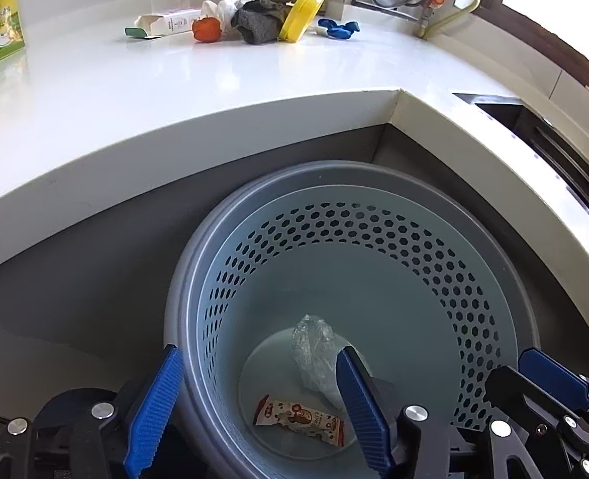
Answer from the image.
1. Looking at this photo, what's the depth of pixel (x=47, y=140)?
11.8cm
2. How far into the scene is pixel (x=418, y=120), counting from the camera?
23.8cm
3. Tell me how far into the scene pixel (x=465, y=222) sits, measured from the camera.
23.9cm
